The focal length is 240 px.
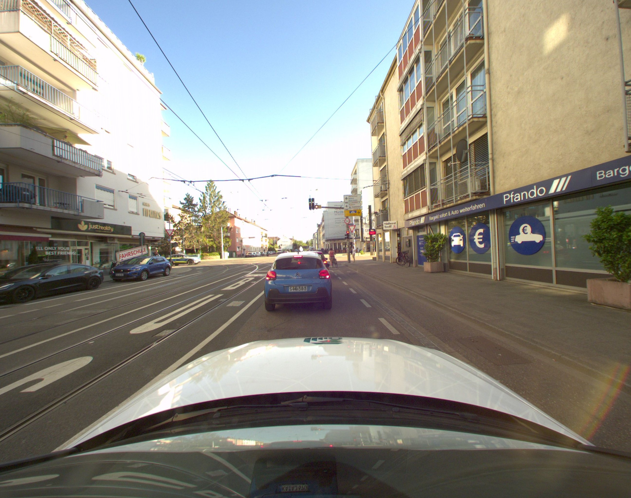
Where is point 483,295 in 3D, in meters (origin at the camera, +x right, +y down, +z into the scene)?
(4.25, 1.24, 6.14)

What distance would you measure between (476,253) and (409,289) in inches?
154

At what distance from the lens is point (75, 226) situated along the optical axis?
594 inches

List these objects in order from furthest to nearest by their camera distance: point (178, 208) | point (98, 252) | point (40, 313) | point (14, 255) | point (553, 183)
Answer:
point (178, 208), point (98, 252), point (14, 255), point (40, 313), point (553, 183)

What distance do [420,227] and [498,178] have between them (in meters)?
6.75

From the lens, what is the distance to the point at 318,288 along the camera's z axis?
567 cm

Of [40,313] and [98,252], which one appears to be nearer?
[40,313]

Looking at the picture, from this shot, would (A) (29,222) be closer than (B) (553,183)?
No

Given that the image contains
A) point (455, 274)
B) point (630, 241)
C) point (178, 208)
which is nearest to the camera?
point (630, 241)

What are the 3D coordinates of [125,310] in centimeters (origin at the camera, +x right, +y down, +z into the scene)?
(-539, 172, 652)

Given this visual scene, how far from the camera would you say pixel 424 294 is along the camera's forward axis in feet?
22.4

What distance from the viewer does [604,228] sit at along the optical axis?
4521 millimetres

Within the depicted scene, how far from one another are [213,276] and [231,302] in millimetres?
9117

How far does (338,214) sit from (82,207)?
2517 inches

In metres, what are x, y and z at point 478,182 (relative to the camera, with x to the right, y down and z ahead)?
(5.85, -2.36, 8.68)

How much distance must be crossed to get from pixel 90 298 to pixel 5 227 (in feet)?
25.2

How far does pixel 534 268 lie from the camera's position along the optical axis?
7024 mm

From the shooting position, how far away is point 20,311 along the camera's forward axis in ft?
24.3

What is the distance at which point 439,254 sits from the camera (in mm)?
11674

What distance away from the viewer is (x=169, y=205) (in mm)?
26871

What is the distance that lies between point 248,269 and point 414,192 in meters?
14.0

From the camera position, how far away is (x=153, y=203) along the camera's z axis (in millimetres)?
22773

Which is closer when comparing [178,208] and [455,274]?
[455,274]
